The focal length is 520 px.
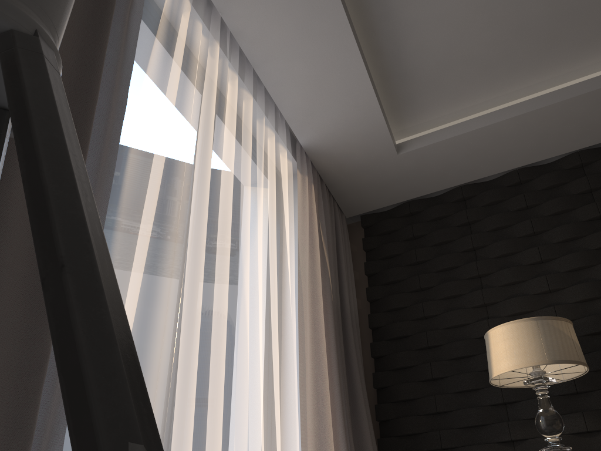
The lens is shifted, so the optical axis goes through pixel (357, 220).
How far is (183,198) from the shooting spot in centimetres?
183

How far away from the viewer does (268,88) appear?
2.78 meters

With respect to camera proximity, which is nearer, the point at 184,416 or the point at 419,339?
the point at 184,416

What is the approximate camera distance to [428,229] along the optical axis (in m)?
3.68

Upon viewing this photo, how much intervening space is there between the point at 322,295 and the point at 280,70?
1.26 m

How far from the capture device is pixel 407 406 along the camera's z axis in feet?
10.5

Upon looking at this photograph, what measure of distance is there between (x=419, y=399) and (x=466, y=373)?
340mm

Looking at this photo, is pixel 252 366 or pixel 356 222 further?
pixel 356 222

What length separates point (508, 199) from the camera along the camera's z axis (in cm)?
351

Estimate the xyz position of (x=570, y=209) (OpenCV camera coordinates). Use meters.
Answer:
(1.36, -0.07, 3.29)

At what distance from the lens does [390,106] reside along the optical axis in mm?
3219

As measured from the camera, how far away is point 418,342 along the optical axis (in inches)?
131

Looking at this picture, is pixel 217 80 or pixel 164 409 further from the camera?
pixel 217 80

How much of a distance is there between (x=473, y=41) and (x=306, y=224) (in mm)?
1372

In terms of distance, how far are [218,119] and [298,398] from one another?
150 centimetres

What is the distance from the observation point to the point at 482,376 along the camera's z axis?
3.08 metres

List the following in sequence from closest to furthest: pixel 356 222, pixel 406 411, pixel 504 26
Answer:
pixel 504 26 → pixel 406 411 → pixel 356 222

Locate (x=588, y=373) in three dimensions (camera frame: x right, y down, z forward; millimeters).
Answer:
(1270, 841, 2833)

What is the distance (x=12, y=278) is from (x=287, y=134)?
229 cm

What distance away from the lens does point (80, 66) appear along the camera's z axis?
50.4 inches

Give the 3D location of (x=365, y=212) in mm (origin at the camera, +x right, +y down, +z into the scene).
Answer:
(68, -59, 4065)

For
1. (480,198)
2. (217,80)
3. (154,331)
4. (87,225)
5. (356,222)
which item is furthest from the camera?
(356,222)

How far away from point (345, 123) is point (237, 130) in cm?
82
